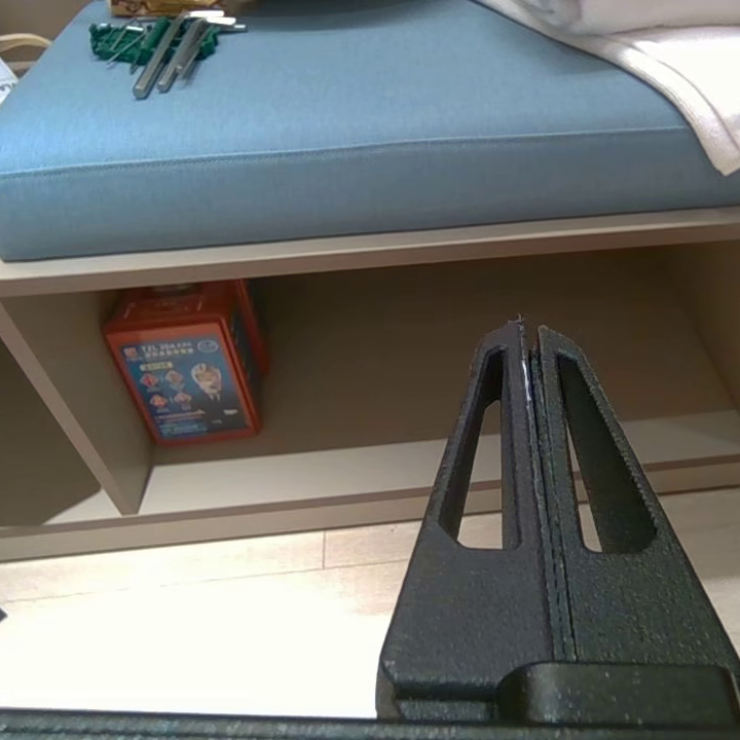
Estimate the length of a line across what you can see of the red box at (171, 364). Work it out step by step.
Physical span ≈ 15.1 cm
Edges: (120, 369), (254, 358)
Apparent span = √((254 − 120)² + (369 − 358)²) = 134 px
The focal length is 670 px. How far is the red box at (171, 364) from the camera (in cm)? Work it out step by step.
Depth = focal length × physical span / apparent span = 670 × 15.1 / 134 = 75.5 cm
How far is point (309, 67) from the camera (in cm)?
60.6
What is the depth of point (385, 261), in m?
0.58
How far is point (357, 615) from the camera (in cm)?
78.6
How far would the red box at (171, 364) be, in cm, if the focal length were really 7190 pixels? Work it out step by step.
Depth = focal length × physical span / apparent span = 7190 × 15.1 / 134 = 810.2 cm
